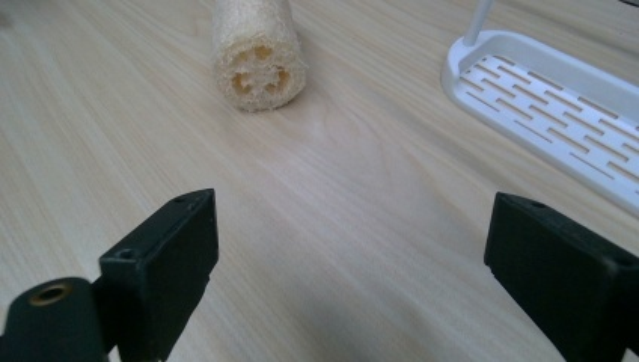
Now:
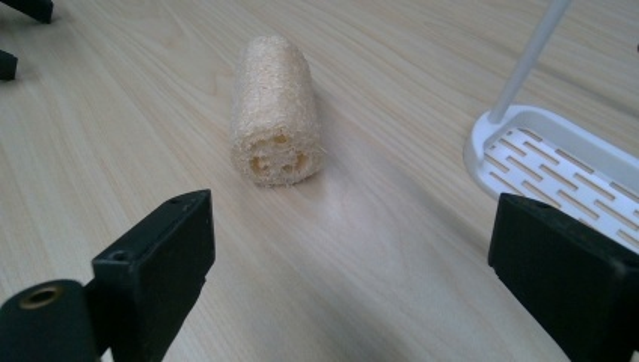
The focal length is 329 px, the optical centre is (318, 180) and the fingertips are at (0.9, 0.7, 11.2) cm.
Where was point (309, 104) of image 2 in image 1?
[288, 24]
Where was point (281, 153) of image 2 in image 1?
[262, 69]
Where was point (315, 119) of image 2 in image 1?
[295, 37]
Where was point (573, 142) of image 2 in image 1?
[545, 60]
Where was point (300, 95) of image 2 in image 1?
[279, 13]
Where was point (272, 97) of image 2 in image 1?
[252, 12]
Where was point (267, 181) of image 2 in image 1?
[250, 105]
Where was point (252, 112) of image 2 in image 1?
[232, 25]
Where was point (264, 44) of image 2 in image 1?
out of view
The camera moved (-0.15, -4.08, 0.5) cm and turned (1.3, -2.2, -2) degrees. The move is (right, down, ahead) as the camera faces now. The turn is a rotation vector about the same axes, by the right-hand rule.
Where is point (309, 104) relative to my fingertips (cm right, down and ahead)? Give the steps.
In image 1: (288, 24)
Lens distortion: small
Without the rotation = (288, 24) rotated by (-1.3, 2.2, 2) degrees = (306, 33)
Parallax in y = 33 - 104 = -71 px
Pixels from centre = 33 - 180 = -147 px
Depth = (focal length * move down - pixels from centre * move ahead) / parallax = (329 * (-4.08) - (-147) * 0.5) / (-71) = (-1342.32 - (-73.5)) / (-71) = -1268.82 / (-71) = 17.9 cm
Right of the camera = (x - centre x) * depth / focal length = (309 - 318) * 17.9 / 329 = -0.5 cm
Down from the camera = (y - centre y) * depth / focal length = (104 - 180) * 17.9 / 329 = -4.1 cm
Offset = (right, down, depth) - fingertips = (-0.5, -4.1, 17.9) - (0.9, 0.7, 11.2) = (-1.4, -4.8, 6.7) cm
Would the fingertips close on that exact spot? no
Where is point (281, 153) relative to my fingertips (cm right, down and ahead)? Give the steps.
In image 1: (262, 69)
Lens distortion: small
Without the rotation = (262, 69) rotated by (-1.3, 2.2, 2) degrees = (279, 76)
Parallax in y = 76 - 153 = -77 px
Pixels from centre = 76 - 180 = -104 px
Depth = (focal length * move down - pixels from centre * move ahead) / parallax = (329 * (-4.08) - (-104) * 0.5) / (-77) = (-1342.32 - (-52)) / (-77) = -1290.32 / (-77) = 16.8 cm
Right of the camera = (x - centre x) * depth / focal length = (281 - 318) * 16.8 / 329 = -1.9 cm
Down from the camera = (y - centre y) * depth / focal length = (153 - 180) * 16.8 / 329 = -1.4 cm
Offset = (right, down, depth) - fingertips = (-1.9, -1.4, 16.8) - (0.9, 0.7, 11.2) = (-2.8, -2.1, 5.6) cm
Would the fingertips close on that exact spot? no
